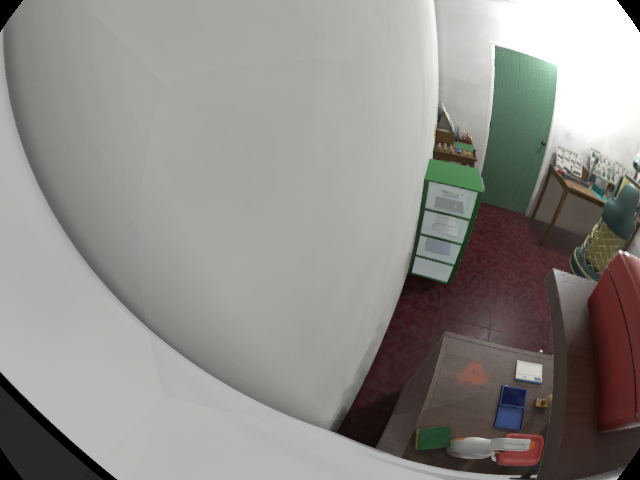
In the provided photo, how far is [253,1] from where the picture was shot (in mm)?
72

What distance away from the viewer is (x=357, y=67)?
0.19m

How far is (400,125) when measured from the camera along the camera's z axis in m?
0.42

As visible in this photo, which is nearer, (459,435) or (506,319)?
(459,435)

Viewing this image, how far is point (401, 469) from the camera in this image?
0.11m

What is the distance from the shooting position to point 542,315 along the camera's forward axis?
1.23 meters

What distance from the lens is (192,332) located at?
0.10m

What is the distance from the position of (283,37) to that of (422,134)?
928 mm

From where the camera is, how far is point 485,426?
389 mm

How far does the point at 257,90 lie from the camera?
0.10 m

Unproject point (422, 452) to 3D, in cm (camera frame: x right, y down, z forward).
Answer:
(28.0, 58.1, 39.1)

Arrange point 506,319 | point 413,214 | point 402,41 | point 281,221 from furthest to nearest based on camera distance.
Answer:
point 506,319 > point 413,214 > point 402,41 > point 281,221

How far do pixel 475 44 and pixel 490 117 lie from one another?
0.85 m

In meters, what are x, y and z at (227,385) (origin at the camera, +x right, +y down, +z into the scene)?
(-0.067, 0.105, 0.133)

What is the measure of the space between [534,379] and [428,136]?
1.32 m

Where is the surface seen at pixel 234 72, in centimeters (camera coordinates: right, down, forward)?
(-4.2, -8.1, 8.6)

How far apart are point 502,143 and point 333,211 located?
2.91m

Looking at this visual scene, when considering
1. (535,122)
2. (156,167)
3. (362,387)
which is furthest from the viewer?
(535,122)

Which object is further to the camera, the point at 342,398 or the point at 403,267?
the point at 403,267

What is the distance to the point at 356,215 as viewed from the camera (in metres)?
0.29

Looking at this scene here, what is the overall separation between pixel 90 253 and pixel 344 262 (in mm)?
264

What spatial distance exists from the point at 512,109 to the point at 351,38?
9.254ft

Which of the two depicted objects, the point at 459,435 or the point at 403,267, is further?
the point at 403,267
